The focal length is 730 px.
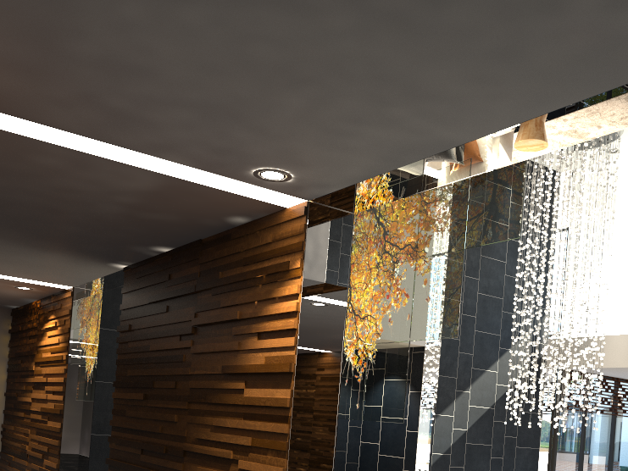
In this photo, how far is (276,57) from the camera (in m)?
2.60

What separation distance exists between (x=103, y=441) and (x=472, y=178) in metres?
4.82

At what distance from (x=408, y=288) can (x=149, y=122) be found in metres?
2.46

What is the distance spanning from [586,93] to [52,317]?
265 inches

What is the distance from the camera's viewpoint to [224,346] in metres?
4.52

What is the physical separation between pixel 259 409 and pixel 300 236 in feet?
3.24

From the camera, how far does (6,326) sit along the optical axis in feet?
32.0

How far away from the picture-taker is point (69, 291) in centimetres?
769

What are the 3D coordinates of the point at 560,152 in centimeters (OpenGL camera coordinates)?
(349, 113, -1091)

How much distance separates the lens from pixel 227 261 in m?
4.74

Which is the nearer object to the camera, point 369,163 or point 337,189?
point 369,163

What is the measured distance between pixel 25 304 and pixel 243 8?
7876 mm

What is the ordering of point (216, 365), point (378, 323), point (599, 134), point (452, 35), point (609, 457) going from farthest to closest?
point (609, 457)
point (378, 323)
point (216, 365)
point (599, 134)
point (452, 35)

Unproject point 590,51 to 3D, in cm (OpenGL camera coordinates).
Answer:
(83, 54, -240)

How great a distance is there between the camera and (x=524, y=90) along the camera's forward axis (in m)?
2.67

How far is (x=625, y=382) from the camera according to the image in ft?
41.1

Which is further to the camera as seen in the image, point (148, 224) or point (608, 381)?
point (608, 381)

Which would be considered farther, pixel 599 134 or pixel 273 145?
pixel 273 145

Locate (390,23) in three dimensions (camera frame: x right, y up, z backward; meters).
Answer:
(0.22, 0.60, -2.35)

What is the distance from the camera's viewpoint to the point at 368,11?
7.54 feet

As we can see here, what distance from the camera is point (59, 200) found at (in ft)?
14.7

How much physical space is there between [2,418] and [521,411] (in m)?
7.60

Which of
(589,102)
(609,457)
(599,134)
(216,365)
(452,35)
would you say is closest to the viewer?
(452,35)
